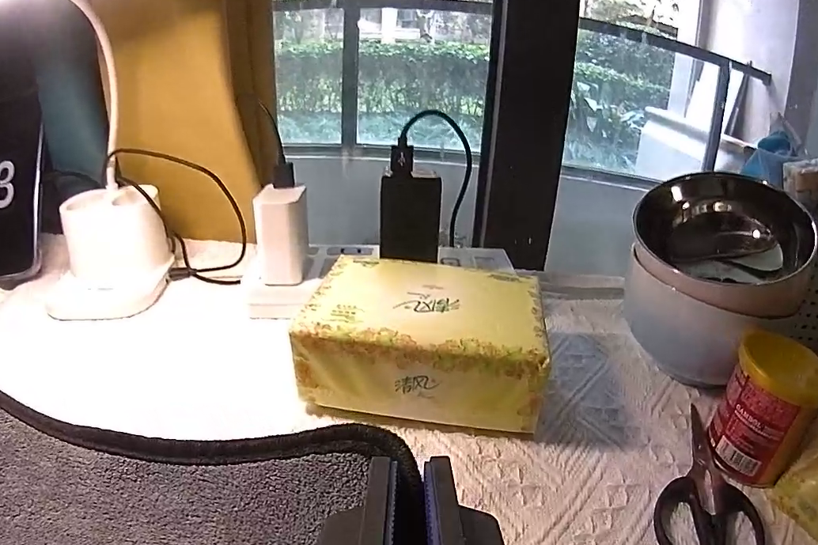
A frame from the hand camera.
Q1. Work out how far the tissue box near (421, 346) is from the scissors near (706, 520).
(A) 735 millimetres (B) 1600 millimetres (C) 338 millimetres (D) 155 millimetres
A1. (D) 155 millimetres

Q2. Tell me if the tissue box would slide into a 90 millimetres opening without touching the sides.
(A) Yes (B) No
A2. (B) No

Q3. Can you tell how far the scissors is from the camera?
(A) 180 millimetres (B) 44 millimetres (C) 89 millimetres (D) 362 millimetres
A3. (A) 180 millimetres

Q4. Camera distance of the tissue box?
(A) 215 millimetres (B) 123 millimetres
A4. (A) 215 millimetres

